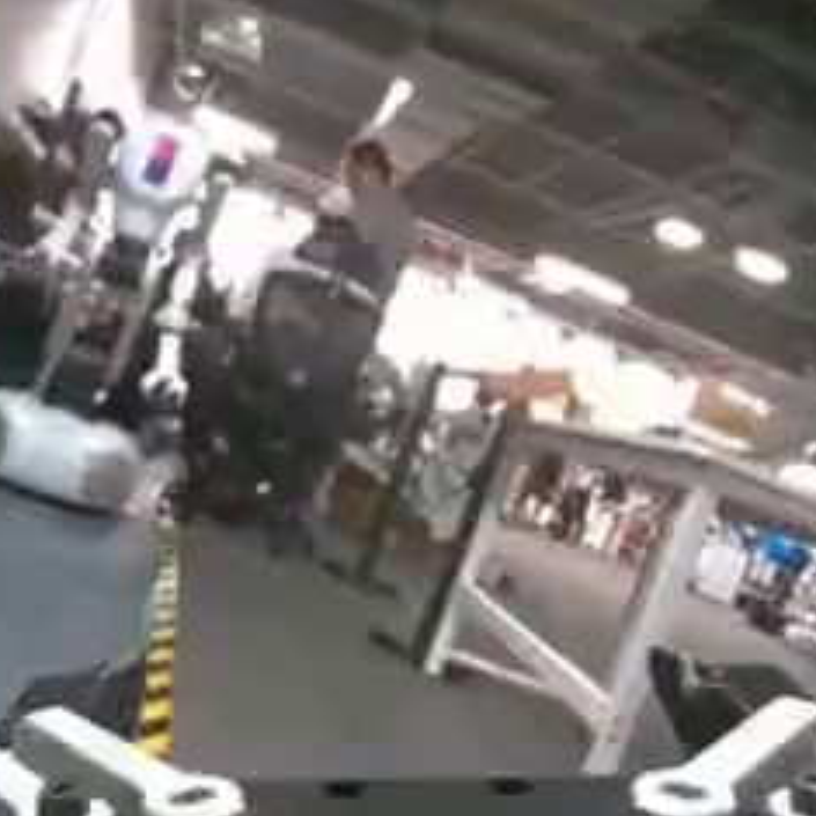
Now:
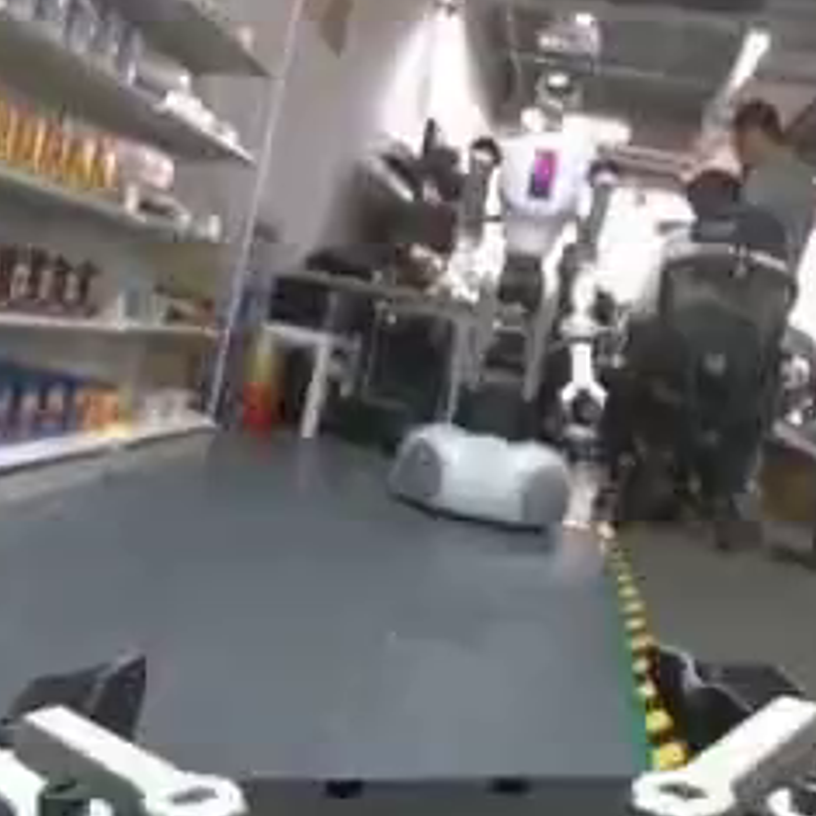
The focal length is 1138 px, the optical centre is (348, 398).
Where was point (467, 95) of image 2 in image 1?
[124, 68]
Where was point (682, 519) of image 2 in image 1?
[245, 521]
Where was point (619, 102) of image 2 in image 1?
[271, 114]
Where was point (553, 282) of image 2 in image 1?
[154, 270]
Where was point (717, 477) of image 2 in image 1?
[284, 486]
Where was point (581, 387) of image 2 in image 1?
[163, 377]
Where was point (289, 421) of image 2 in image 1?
out of view
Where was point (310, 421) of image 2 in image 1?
out of view
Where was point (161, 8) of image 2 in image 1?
out of view
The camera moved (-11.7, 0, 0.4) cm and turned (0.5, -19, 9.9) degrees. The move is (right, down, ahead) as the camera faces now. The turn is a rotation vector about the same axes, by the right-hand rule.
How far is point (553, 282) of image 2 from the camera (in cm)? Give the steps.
Match in image 1: (154, 270)
Lens distortion: small
Corrected for the turn = (154, 270) rotated by (-0.5, 19, -9.9) degrees = (515, 283)
Shift in x = 515 - 553 = -38 px
Pixels from centre = 515 - 348 = 167 px
Depth = (focal length · move right - pixels from centre · move ahead) / shift = (1138 · (-11.7) - 167 · 0.4) / (-38) = (-13314.6 - 66.8) / (-38) = -13381.4 / (-38) = 352.1 cm
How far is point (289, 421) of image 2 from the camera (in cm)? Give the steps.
Match in image 1: out of view, so can't triangulate
Depth ≈ 467.6 cm
